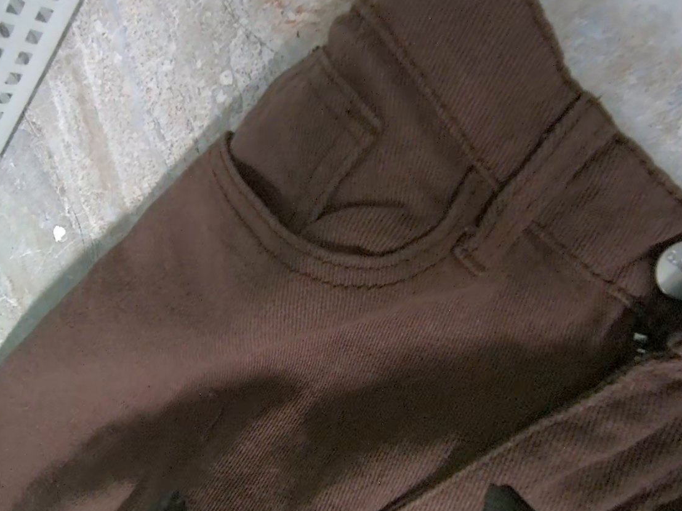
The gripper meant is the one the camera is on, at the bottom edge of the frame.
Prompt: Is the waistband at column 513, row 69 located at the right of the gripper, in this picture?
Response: yes

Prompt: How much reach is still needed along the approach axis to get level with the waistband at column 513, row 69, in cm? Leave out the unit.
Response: 6.6

